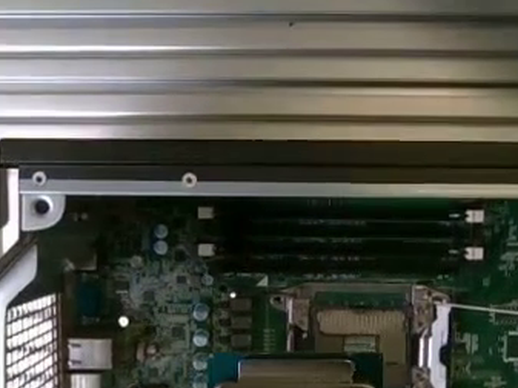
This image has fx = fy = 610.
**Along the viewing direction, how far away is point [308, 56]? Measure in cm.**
37.8 centimetres

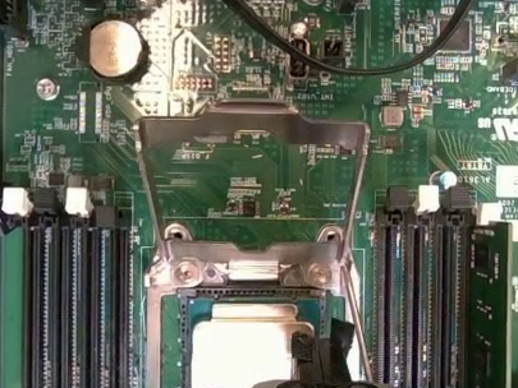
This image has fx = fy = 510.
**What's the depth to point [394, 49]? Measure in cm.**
18.2 centimetres

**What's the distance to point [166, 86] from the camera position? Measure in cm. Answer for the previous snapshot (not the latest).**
37.5 centimetres

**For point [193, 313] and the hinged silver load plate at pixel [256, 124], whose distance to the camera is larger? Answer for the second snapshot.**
point [193, 313]

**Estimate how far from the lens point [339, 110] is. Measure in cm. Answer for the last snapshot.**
18.1 centimetres

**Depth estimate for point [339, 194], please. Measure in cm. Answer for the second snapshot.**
18.1 centimetres

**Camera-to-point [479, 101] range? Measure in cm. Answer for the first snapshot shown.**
37.6 centimetres

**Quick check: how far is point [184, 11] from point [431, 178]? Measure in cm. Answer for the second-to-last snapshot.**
23.2 centimetres

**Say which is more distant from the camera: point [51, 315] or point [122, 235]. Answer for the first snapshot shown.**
point [122, 235]

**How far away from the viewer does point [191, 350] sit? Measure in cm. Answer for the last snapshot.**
17.5 centimetres

